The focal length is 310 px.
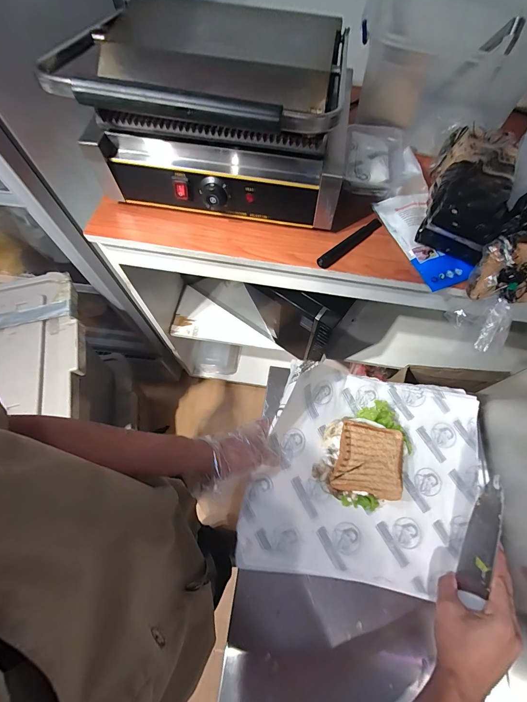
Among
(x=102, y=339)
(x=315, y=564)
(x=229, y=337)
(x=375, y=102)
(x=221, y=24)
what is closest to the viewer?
(x=315, y=564)

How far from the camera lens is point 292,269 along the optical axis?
0.58 m

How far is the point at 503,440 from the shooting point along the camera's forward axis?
481mm

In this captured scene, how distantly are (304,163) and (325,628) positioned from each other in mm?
695

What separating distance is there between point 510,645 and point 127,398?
1.06m

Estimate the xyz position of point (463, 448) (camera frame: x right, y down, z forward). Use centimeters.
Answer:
(33.3, 16.4, 48.4)

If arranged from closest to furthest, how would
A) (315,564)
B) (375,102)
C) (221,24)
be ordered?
(315,564) < (221,24) < (375,102)

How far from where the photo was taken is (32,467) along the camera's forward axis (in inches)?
9.22

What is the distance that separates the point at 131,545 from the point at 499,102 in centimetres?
94.8

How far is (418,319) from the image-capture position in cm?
103.6

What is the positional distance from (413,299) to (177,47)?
1.879ft

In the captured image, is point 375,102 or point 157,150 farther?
point 375,102

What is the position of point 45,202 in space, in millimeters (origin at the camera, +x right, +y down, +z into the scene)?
(-417, -283, 640)

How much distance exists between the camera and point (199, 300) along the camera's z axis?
3.533 ft

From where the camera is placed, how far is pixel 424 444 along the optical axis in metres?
0.49

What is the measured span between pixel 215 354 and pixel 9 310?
657 mm

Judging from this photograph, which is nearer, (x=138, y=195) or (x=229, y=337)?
(x=138, y=195)

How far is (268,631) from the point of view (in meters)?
0.41

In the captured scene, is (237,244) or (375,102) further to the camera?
(375,102)

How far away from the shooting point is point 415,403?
52.1 cm

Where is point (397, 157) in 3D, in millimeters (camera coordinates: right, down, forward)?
(277, -395, 638)

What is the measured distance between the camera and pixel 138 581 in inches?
11.25

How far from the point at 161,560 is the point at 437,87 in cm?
97.7
